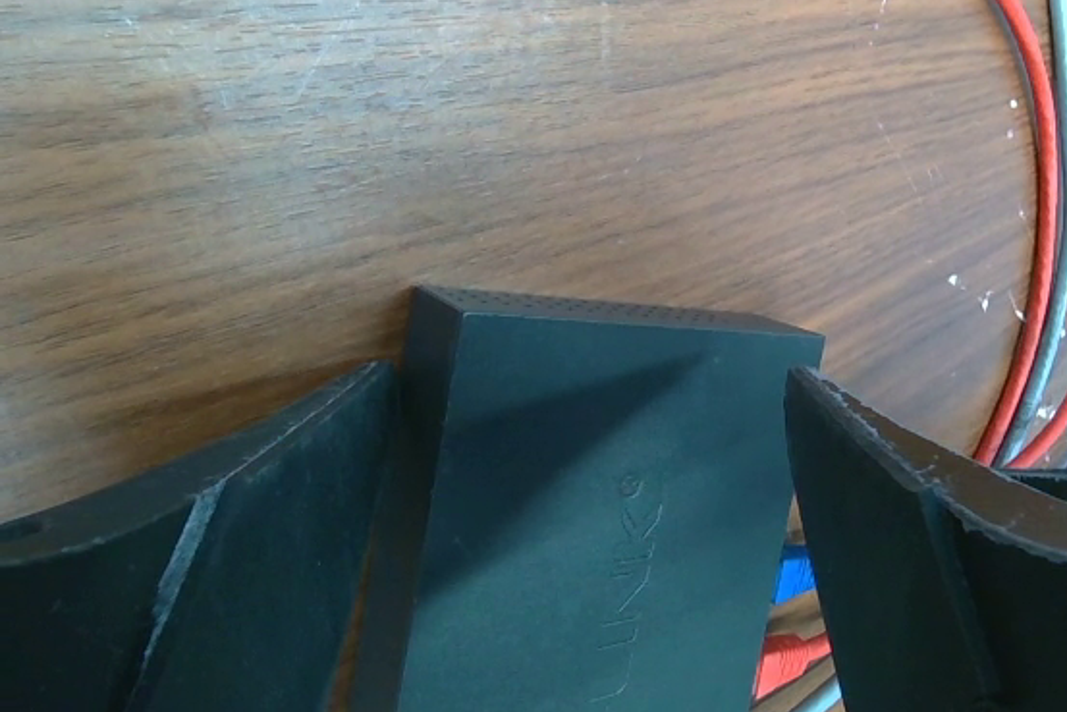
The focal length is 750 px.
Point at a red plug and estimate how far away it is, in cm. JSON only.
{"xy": [792, 655], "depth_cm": 22.3}
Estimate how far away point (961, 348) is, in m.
0.275
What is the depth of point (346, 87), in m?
0.139
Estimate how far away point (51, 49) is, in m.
0.114
